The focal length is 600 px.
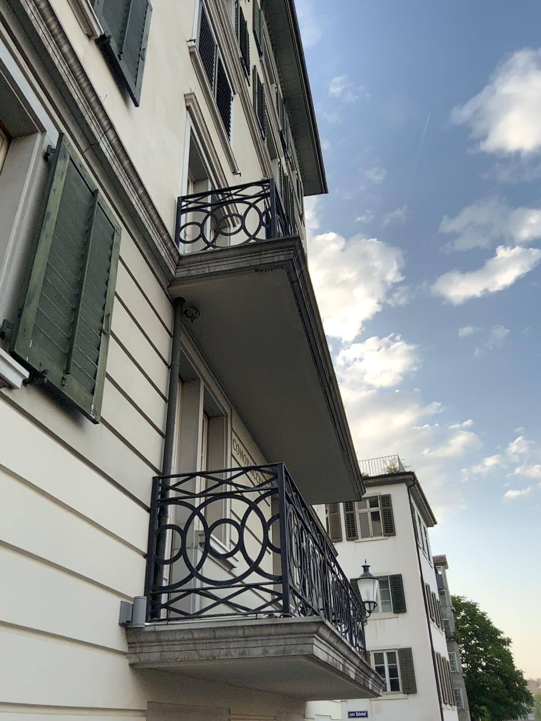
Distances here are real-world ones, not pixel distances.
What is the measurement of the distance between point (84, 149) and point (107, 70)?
1294 millimetres

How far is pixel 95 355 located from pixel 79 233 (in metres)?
0.64

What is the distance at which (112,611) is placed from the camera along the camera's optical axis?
3107 mm

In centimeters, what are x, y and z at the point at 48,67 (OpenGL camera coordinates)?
(-116, 151, -312)

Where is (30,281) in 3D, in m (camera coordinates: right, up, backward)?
(-1.09, 0.35, -2.72)

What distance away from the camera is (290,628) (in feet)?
10.3

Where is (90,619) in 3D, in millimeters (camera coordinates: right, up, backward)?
(-866, -1246, -2873)

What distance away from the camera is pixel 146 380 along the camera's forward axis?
13.4ft

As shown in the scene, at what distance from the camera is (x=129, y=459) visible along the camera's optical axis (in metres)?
3.61

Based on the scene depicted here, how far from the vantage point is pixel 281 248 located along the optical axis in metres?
4.50

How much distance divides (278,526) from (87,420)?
127 cm

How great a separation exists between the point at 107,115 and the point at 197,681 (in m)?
3.76

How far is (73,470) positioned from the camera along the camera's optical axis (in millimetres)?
2906

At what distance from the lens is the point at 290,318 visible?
499 cm

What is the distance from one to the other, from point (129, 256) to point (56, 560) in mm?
2035

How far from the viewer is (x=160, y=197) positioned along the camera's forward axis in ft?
16.1

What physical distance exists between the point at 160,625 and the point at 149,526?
679 mm

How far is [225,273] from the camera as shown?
14.8 ft
